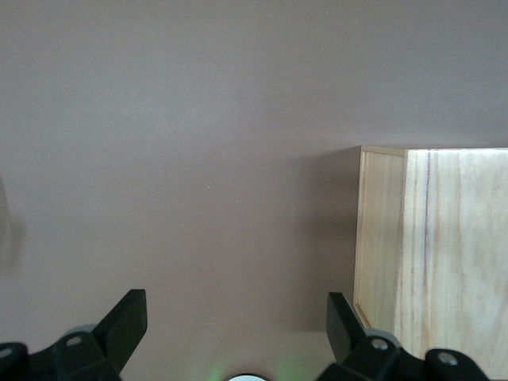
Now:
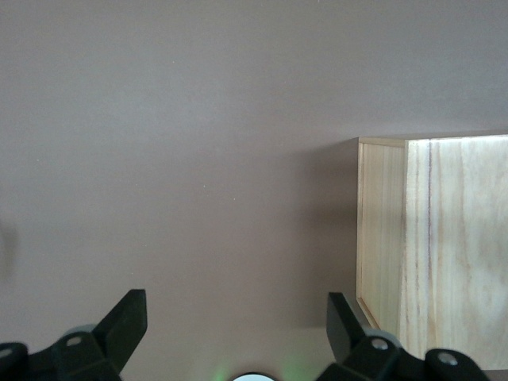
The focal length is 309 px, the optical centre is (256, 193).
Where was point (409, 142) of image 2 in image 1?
[409, 151]
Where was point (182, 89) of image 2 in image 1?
[191, 92]
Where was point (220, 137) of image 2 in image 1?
[226, 140]
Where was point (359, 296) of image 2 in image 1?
[356, 302]
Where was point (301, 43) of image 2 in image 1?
[308, 52]
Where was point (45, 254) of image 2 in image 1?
[51, 247]
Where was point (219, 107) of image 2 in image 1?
[226, 111]
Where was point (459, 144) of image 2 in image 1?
[457, 155]
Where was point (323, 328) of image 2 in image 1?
[321, 330]
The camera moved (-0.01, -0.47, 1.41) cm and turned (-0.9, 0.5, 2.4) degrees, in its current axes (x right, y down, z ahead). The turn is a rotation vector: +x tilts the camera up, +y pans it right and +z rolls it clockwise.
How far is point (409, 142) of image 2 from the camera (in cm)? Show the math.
In image 1: (409, 151)
Lens distortion: small
With the camera's turn undone = (409, 151) rotated by (0.9, -0.5, -2.4) degrees = (404, 140)
Disparity in x = 404 − 409 = -5 px, too small to triangulate
Depth by eye ≈ 38.8 cm
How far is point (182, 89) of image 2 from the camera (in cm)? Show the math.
In image 1: (191, 92)
Lens distortion: small
With the camera's turn undone = (191, 92) rotated by (0.9, -0.5, -2.4) degrees = (184, 89)
Disparity in x = 184 − 182 = 2 px, too small to triangulate
Depth by eye ≈ 58.6 cm
